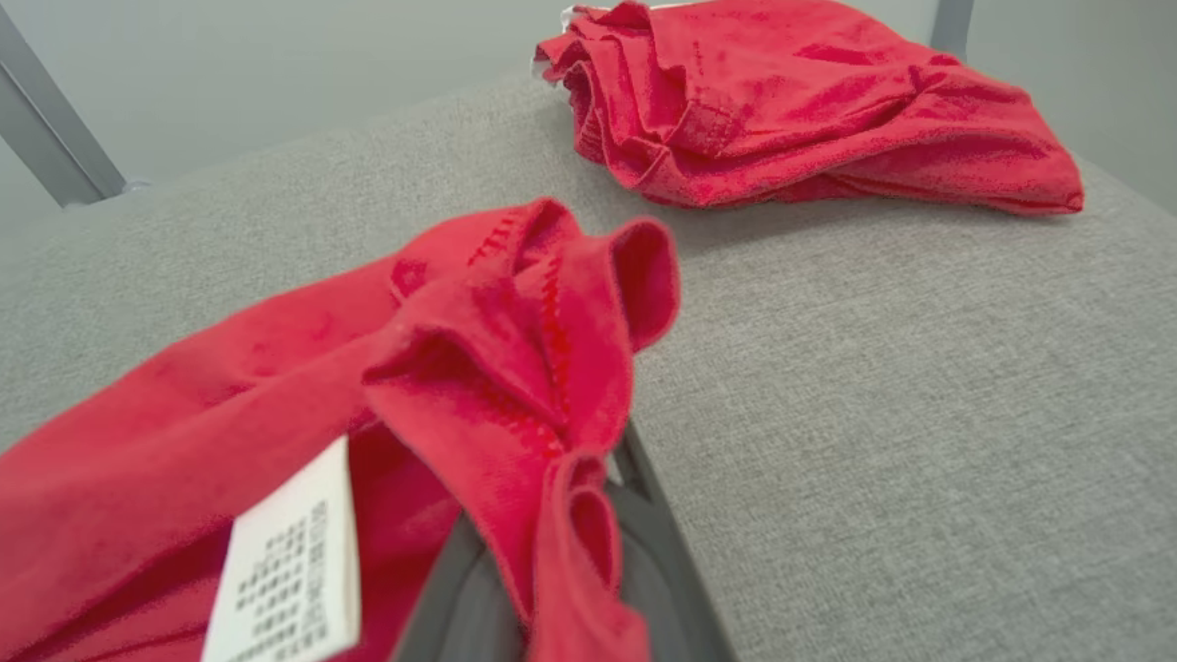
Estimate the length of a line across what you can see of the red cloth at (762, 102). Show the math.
Actual size ~ 16.3 cm
Endpoints: (572, 98), (1034, 109)
Size in the image = sqrt((1034 - 572)**2 + (109 - 98)**2) = 462 px
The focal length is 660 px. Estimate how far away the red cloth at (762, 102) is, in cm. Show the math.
Depth = focal length * actual size / size in the image = 660 * 16.3 / 462 = 23.3 cm
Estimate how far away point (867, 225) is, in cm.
22.7
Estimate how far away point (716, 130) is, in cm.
20.4
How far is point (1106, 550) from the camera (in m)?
0.142
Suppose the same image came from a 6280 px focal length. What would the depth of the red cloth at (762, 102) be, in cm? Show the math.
Depth = focal length * actual size / size in the image = 6280 * 16.3 / 462 = 221.6 cm
